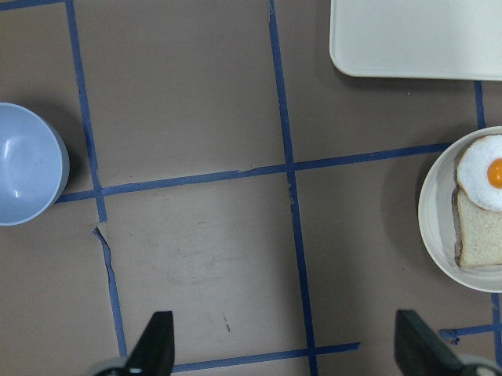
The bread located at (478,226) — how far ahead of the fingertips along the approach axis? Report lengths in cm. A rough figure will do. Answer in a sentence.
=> To be level with the bread located at (478,226), the gripper must still advance 28 centimeters.
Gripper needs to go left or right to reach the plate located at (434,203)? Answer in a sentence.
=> Compared with the jaws, the plate located at (434,203) is off to the right.
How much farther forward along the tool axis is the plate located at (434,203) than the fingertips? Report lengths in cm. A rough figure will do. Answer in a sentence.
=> The approach depth from the fingertips to the plate located at (434,203) is about 29 centimeters.
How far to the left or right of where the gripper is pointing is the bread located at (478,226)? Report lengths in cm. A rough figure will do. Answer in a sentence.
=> Lining my fingers up with the bread located at (478,226) takes a sideways move of 26 centimeters right.
